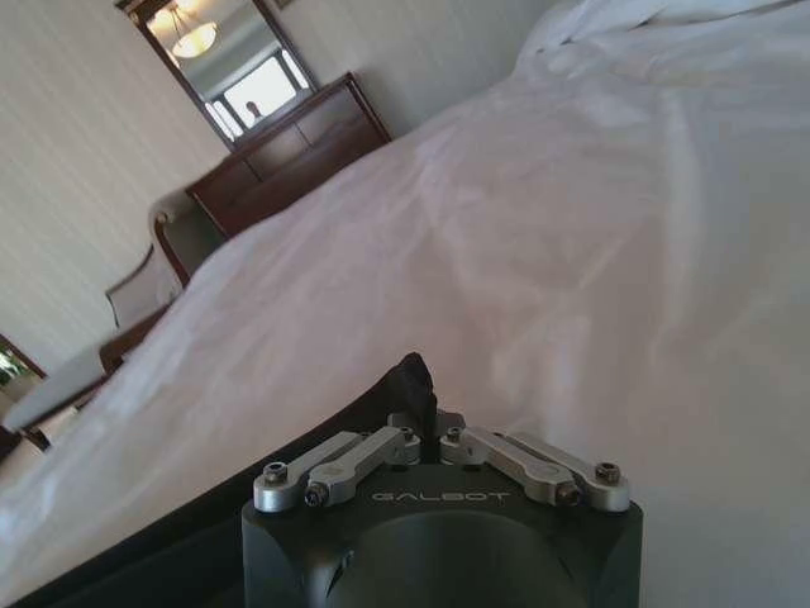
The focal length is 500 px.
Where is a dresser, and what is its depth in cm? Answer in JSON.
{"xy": [336, 127], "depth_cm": 268.0}
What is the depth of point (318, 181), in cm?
279.0
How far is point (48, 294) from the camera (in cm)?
353.4
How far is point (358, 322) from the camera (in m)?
0.420
